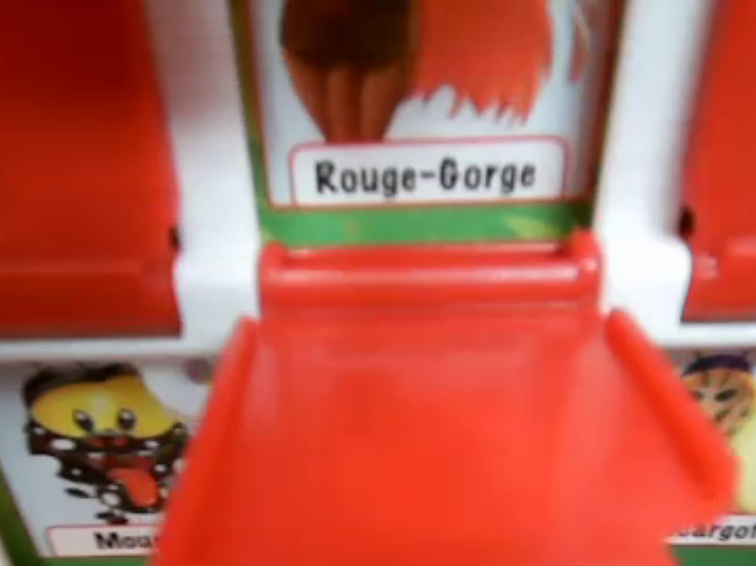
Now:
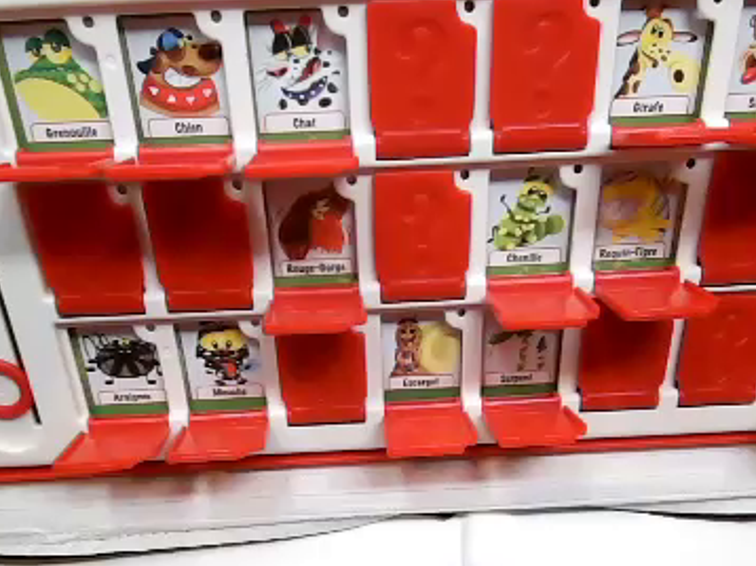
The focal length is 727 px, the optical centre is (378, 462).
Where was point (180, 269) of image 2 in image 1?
out of view
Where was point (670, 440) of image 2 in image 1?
out of view
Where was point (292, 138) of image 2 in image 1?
out of view
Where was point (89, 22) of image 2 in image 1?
out of view
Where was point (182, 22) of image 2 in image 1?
out of view
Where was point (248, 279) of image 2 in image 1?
[152, 224]
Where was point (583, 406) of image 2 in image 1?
out of view
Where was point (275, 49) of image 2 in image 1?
out of view
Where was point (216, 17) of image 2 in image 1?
out of view
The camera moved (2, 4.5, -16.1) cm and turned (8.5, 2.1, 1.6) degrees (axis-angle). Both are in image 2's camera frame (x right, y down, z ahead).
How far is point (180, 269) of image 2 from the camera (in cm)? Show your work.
Same point in image 1: out of view, so can't triangulate
Depth by eye ≈ 21.3 cm
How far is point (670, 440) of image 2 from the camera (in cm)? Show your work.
Same point in image 1: out of view, so can't triangulate
Depth by eye ≈ 25.0 cm
